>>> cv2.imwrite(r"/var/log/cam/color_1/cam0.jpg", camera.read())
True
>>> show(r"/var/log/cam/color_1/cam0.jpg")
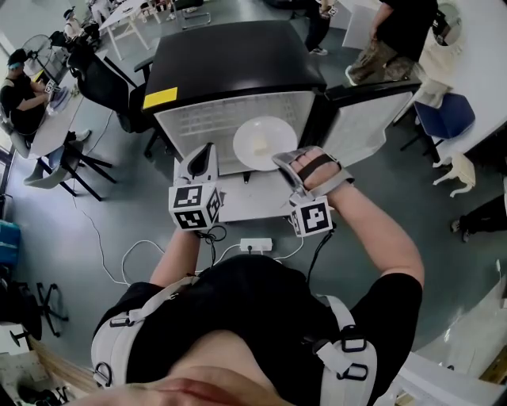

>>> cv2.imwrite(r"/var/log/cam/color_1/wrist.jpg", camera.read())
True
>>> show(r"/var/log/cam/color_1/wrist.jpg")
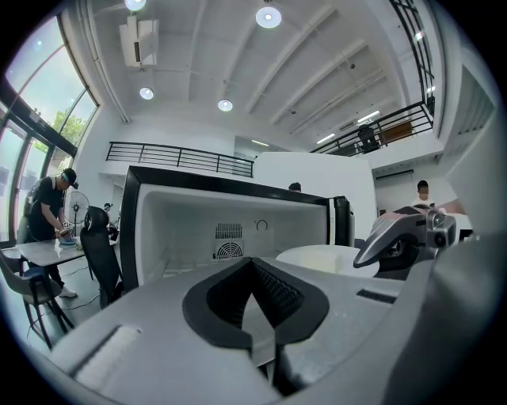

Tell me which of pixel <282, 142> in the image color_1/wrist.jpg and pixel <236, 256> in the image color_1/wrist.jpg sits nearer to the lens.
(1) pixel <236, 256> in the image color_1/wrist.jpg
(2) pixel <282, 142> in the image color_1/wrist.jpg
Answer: (1)
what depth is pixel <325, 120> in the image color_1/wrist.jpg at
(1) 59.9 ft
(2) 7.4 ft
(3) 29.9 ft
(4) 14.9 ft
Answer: (4)
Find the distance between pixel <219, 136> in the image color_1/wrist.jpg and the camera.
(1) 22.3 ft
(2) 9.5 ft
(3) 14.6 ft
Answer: (3)
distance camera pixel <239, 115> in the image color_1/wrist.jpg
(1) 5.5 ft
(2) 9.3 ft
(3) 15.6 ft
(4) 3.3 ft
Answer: (3)
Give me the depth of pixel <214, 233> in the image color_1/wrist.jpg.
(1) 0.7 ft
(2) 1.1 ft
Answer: (2)
